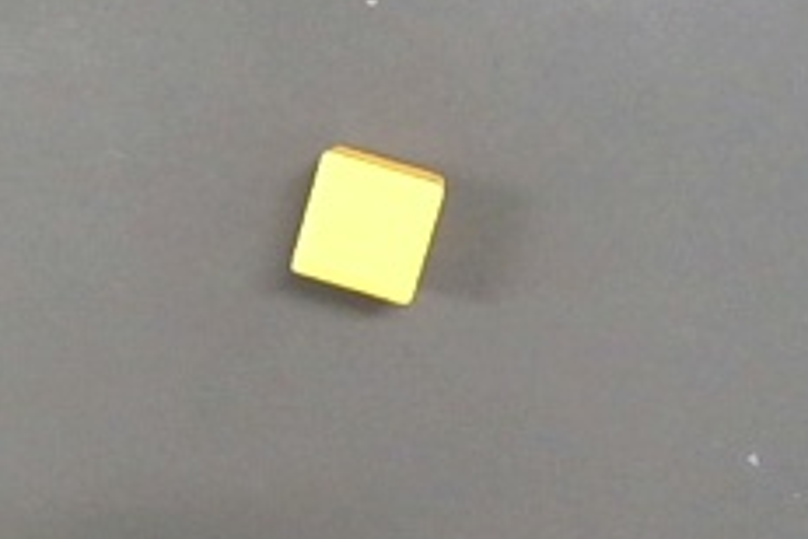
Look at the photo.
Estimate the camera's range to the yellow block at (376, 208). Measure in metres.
0.533 m
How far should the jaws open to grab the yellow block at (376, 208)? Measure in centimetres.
4.8 cm
